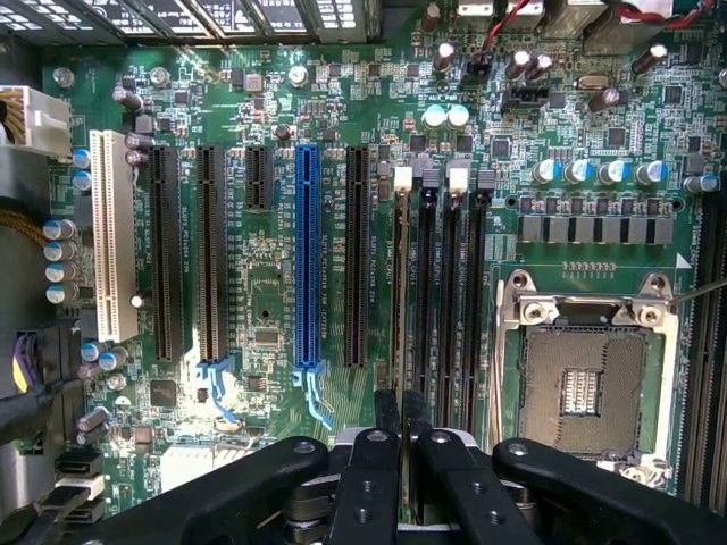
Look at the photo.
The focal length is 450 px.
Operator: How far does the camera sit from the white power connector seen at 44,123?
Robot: 17.1 centimetres.
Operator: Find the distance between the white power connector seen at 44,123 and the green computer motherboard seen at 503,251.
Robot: 18.8 centimetres.
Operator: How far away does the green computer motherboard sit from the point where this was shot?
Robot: 18.4 centimetres.
